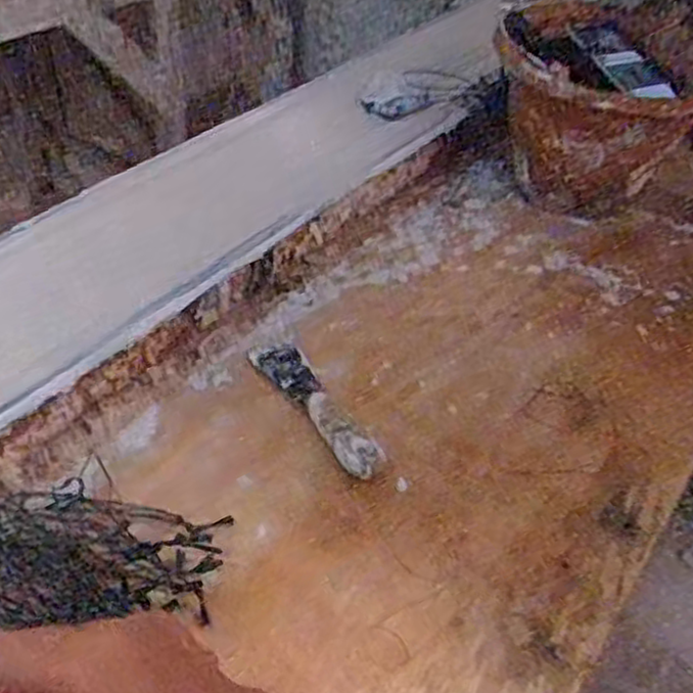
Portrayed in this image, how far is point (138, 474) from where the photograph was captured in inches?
21.82

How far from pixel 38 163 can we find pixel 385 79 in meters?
1.713

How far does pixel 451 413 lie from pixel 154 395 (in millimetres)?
242

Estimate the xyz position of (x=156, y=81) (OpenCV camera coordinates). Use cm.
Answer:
(-45.8, -63.6, 188.3)

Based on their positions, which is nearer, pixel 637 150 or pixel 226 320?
pixel 226 320

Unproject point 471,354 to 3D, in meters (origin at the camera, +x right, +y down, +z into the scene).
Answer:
(0.112, 0.008, 0.694)

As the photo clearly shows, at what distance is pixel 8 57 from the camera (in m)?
2.092

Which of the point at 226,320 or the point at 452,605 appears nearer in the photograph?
the point at 452,605

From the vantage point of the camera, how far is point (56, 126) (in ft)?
7.357

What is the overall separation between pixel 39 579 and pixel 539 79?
64.4 cm

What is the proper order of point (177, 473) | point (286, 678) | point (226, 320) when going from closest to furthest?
1. point (286, 678)
2. point (177, 473)
3. point (226, 320)

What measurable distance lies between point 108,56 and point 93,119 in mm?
561

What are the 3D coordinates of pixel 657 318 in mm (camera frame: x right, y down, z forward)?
(300, -26, 753)

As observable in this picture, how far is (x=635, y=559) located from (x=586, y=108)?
0.456 m

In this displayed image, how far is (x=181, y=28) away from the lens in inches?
81.57

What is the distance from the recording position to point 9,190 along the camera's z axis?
227.5 centimetres

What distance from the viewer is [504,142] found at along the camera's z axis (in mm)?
886

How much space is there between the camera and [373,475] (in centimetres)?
55.8

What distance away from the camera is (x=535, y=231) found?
835 mm

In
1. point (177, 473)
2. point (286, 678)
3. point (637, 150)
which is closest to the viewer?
point (286, 678)

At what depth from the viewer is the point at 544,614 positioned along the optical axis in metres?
0.490

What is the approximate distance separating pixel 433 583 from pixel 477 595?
0.029 m

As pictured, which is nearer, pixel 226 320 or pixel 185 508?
pixel 185 508
